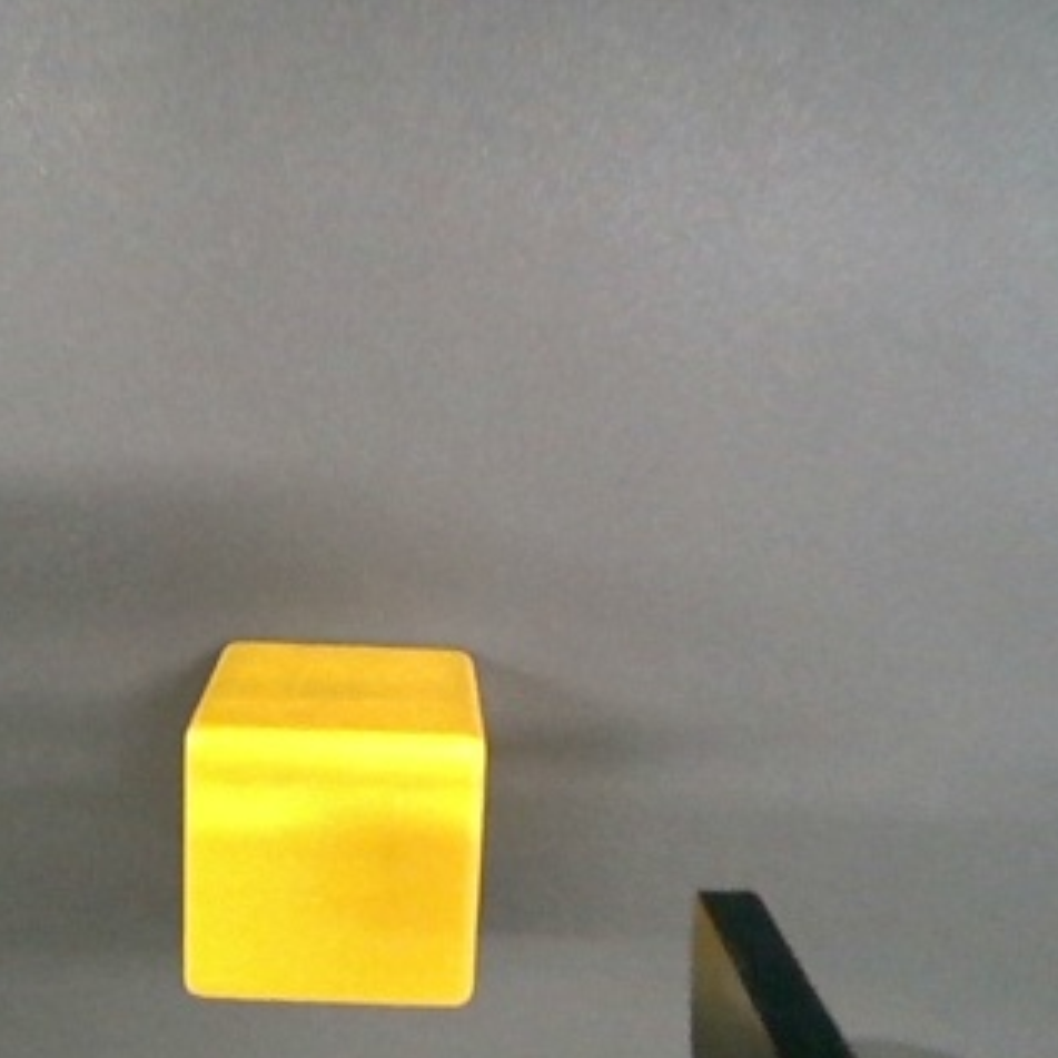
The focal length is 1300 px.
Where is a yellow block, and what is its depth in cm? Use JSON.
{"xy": [338, 826], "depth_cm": 21.2}
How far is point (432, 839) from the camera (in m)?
0.21
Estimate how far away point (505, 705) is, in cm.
26.3
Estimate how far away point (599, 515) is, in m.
0.26
